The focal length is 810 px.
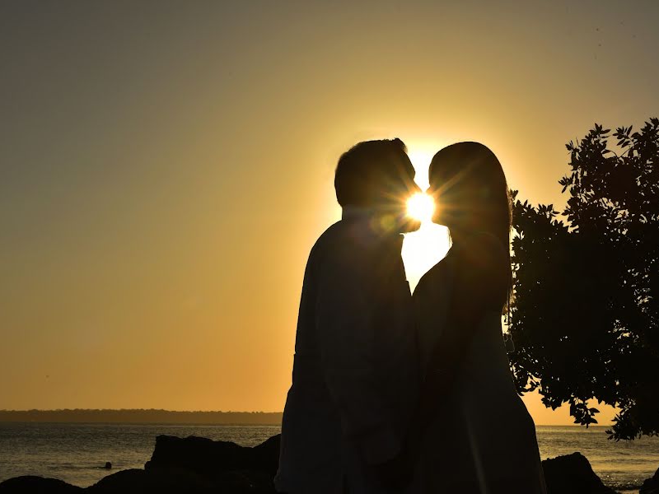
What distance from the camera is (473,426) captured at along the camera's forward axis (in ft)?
12.7

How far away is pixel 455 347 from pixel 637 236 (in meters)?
17.7

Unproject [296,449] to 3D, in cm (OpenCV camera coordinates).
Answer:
(-16, 95, 382)

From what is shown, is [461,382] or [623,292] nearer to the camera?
[461,382]

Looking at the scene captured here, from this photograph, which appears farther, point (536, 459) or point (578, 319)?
point (578, 319)

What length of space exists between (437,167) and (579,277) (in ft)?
53.0

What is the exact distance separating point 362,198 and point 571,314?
643 inches

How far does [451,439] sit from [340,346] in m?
0.75

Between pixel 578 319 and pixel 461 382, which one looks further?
pixel 578 319

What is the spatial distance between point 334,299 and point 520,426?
3.61 feet

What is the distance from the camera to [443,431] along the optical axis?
12.7 ft

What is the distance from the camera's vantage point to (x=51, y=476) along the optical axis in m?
61.1

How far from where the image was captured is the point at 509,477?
380 cm

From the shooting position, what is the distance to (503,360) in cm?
401

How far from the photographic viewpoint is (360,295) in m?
3.71

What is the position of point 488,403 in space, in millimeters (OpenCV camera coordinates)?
(761, 753, 3885)

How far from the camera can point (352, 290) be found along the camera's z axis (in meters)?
3.72

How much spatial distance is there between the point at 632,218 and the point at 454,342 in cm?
1811

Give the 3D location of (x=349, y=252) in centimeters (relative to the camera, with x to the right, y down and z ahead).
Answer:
(9, 3, 381)

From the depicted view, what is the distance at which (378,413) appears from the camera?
3641 millimetres

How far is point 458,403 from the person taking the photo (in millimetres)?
3893
